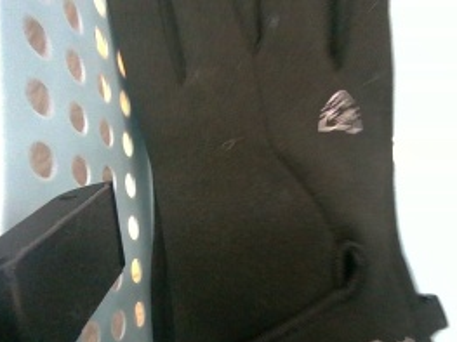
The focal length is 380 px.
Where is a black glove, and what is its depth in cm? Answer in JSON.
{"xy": [294, 322], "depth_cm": 11.3}
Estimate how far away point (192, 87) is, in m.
0.12
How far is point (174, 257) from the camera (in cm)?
11.9
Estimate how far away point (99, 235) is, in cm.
7.9
